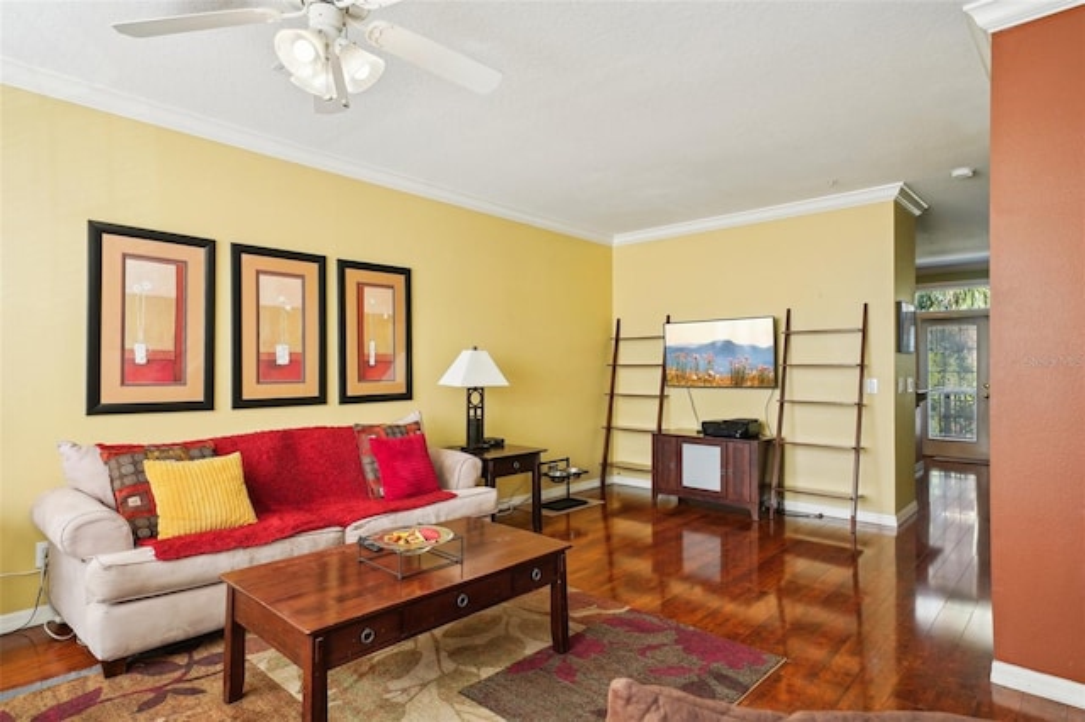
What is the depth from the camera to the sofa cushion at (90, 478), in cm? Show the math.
Edge pixels: (58, 444), (114, 507)
Actual size across the view ≈ 39.8 cm
Size in pixels = sqrt((114 - 58)^2 + (507 - 444)^2) = 84 px
Focal length ≈ 600 px
Depth = focal length * actual size / size in pixels = 600 * 39.8 / 84 = 284.3 cm
